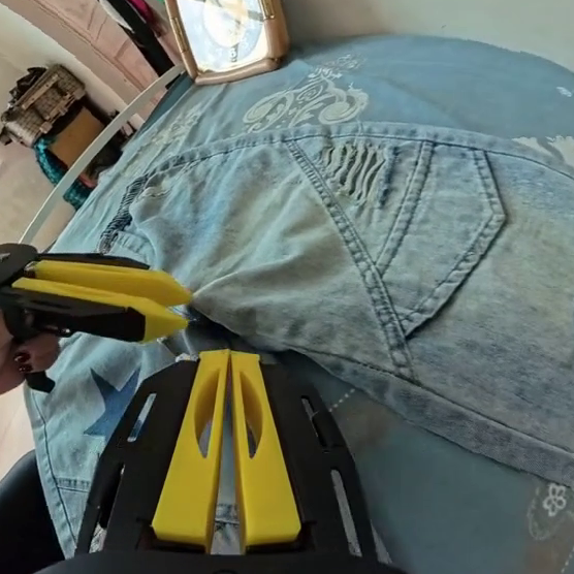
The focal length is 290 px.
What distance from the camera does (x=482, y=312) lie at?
199mm

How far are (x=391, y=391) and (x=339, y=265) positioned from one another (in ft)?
0.380

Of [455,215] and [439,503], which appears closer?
[439,503]

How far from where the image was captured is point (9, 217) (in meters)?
1.988

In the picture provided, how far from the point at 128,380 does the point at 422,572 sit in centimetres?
32.0

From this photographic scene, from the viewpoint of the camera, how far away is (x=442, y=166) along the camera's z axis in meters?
0.285

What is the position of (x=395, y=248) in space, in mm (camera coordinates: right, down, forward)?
(93, -36, 247)

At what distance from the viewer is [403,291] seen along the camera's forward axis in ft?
0.727

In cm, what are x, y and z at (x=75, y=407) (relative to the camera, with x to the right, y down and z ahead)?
(-27.7, 14.7, 28.8)

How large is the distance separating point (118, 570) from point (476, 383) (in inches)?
8.47

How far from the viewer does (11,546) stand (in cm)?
16.6

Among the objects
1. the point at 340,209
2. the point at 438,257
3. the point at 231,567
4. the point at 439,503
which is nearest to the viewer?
the point at 231,567

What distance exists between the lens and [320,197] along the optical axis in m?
0.311

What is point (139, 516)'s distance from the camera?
4.4 centimetres

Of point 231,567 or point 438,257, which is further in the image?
point 438,257

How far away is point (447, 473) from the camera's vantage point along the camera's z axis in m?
0.148

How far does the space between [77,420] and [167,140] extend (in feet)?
2.272

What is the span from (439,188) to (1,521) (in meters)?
0.722

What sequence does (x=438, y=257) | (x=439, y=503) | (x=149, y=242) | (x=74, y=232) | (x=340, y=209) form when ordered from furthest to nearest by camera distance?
1. (x=74, y=232)
2. (x=149, y=242)
3. (x=340, y=209)
4. (x=438, y=257)
5. (x=439, y=503)

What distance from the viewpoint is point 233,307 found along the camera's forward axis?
249 mm

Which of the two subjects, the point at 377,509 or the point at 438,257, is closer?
the point at 377,509

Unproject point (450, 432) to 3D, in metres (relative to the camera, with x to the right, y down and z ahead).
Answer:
(0.113, 0.086, 0.161)

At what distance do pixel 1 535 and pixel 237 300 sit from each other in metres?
0.507
